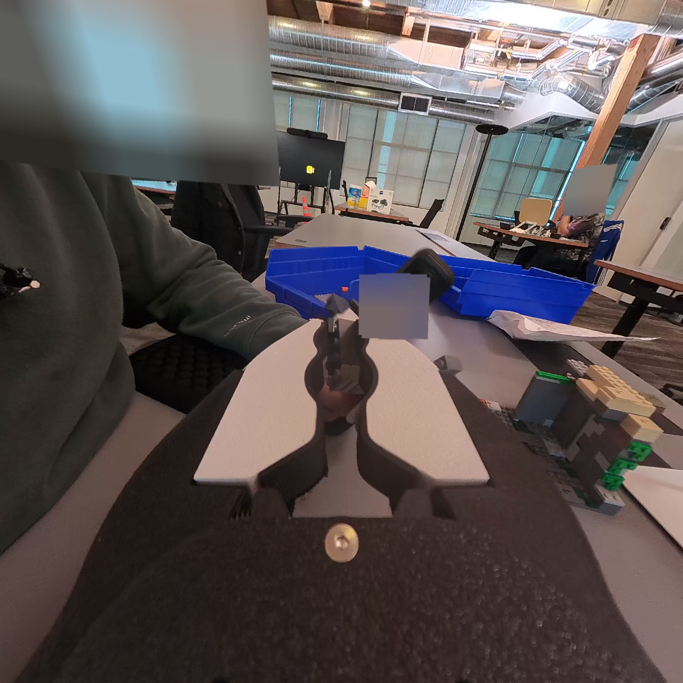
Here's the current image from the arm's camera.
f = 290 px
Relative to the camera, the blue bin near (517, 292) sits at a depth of 609 millimetres.
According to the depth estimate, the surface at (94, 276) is 253 millimetres from the camera.
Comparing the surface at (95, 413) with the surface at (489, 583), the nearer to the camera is the surface at (489, 583).
